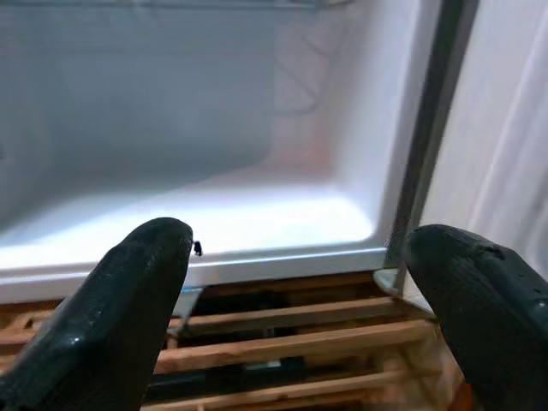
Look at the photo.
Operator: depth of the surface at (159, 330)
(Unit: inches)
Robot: Roughly 3.0 inches from the viewpoint.
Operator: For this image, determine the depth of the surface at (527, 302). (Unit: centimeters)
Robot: The camera is 6.2 centimeters from the surface at (527, 302).
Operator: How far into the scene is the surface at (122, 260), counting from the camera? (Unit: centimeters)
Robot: 6.9 centimeters, roughly.
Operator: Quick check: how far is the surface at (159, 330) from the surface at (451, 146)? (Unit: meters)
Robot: Looks like 0.228 meters.
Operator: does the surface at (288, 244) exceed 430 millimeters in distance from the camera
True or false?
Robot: False
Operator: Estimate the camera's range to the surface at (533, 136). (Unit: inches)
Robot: Its depth is about 7.1 inches.
